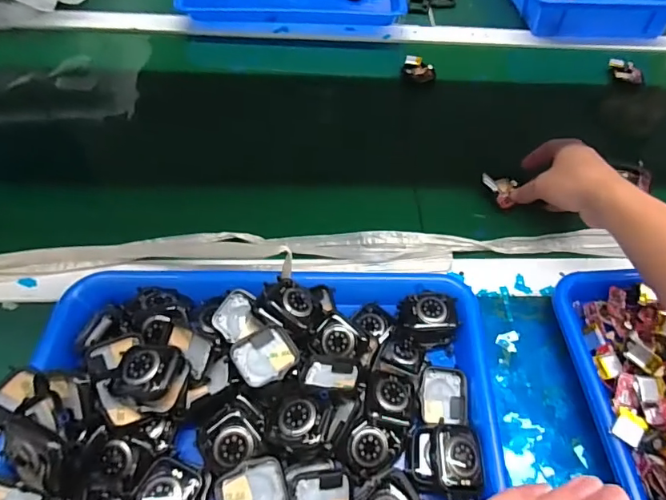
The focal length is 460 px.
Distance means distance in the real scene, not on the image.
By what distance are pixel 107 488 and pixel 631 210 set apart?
411 mm

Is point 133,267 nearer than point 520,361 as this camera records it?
No

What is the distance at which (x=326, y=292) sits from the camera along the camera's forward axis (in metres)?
0.397

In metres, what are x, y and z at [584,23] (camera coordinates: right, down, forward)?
(0.385, -0.345, 0.643)

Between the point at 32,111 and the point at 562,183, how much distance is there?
83.0cm

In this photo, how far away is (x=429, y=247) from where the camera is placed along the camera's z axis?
43.1cm

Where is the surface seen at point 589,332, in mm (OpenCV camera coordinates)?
(216, 68, 371)

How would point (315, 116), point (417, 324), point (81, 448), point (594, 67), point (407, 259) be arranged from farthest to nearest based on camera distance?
point (315, 116) > point (594, 67) > point (407, 259) > point (417, 324) > point (81, 448)

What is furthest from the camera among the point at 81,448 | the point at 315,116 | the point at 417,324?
the point at 315,116

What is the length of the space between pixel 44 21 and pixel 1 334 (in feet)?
1.591

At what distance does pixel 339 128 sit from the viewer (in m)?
1.078

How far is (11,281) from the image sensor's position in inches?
17.11

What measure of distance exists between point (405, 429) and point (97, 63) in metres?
0.711

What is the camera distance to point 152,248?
0.435 meters

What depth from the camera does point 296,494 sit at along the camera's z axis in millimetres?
326

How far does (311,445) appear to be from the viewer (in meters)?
0.317

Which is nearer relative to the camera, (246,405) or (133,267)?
(246,405)

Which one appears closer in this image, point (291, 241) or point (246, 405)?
point (246, 405)

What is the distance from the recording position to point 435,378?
0.365 meters

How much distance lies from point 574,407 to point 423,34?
555 millimetres

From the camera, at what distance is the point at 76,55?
2.325 feet

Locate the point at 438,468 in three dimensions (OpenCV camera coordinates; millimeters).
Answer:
(72, 143, 313)

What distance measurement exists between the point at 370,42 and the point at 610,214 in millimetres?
460
